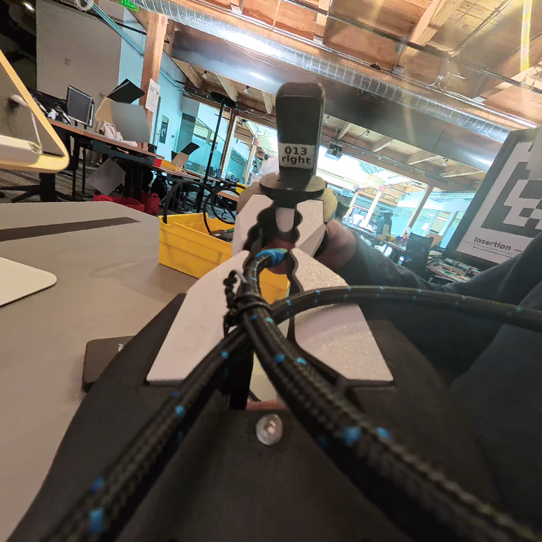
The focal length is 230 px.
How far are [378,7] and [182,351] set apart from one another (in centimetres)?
453.6

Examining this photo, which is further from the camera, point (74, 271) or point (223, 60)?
point (223, 60)

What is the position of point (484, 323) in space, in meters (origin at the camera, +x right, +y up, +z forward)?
(0.279, -0.069, 0.298)

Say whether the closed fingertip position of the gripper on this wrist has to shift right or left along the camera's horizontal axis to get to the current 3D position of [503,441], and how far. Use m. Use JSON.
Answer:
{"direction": "right", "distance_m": 0.191}

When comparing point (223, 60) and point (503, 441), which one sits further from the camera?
point (223, 60)

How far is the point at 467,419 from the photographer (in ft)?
0.728

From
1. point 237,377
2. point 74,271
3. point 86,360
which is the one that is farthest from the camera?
point 74,271

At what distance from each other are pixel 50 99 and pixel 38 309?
273.4cm

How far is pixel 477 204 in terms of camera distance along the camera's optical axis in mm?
569

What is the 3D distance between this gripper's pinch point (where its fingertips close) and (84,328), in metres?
0.274

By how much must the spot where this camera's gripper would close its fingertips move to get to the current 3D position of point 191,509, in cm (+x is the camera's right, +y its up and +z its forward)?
(-1.4, -5.1, -10.4)

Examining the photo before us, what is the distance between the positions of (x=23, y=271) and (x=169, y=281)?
0.196 m

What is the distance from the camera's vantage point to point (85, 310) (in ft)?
0.994

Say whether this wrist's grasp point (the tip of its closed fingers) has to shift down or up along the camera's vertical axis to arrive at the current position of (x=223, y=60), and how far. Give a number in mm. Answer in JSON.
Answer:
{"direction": "up", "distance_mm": 3457}

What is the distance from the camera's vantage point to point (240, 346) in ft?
0.232

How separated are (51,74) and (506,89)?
8489mm

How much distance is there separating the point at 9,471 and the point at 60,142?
39.4 centimetres

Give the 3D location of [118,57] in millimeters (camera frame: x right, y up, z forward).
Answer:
(-3251, 4547, 4836)

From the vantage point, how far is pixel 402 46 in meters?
3.000

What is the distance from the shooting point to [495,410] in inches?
8.18

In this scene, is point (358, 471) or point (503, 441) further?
point (503, 441)

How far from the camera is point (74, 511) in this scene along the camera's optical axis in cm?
3.9

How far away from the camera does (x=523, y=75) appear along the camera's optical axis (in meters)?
2.844

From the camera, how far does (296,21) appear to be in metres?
3.257

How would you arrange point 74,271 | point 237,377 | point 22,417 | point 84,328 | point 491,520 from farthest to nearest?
point 74,271 > point 84,328 > point 22,417 > point 237,377 > point 491,520

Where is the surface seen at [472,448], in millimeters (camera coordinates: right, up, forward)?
(44, -39, 49)

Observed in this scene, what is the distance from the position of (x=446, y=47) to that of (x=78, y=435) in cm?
477.5
